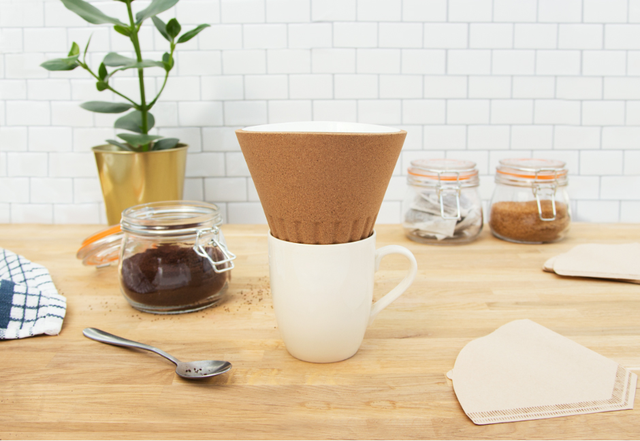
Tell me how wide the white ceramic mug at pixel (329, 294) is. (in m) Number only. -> 0.125
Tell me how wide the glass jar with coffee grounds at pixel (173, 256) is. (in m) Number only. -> 0.113
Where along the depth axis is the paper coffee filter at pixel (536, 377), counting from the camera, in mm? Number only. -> 615
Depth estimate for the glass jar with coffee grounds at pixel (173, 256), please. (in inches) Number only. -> 29.5
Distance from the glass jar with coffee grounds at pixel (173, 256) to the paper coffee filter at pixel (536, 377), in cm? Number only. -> 36.6
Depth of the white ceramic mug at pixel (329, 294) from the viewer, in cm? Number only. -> 62.5
